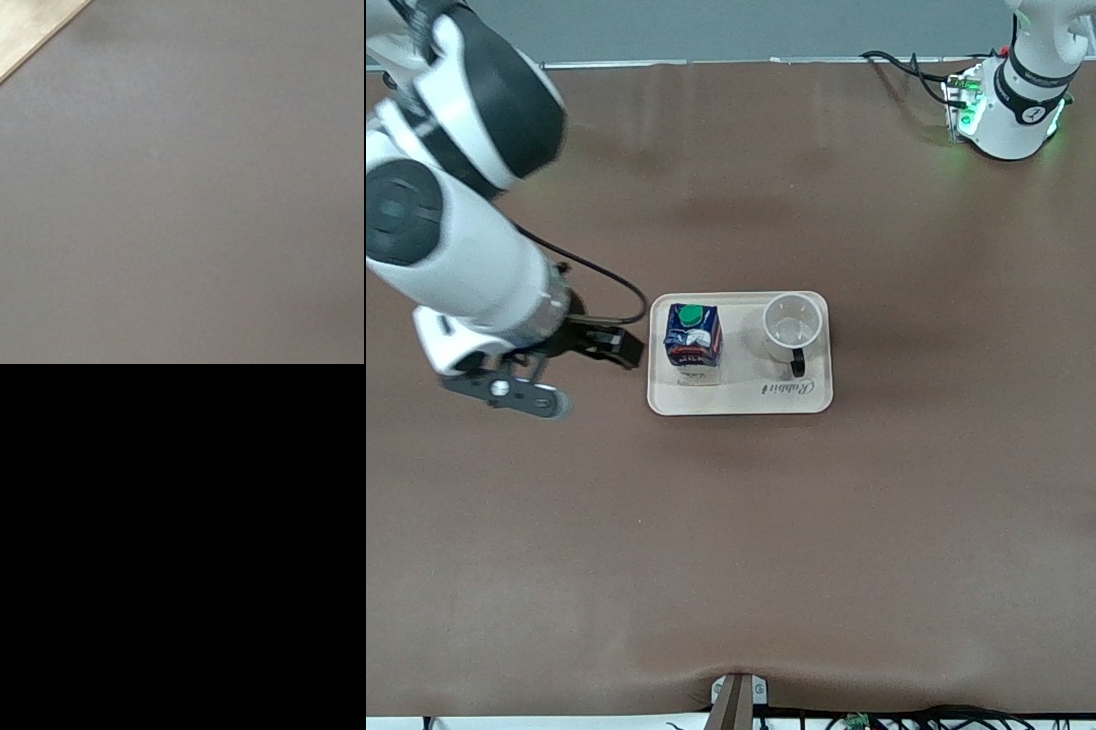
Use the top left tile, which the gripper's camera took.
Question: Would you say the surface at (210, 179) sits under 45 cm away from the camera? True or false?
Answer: false

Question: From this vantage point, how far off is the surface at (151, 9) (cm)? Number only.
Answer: 61.8

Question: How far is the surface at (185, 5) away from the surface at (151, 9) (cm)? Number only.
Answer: 3.2

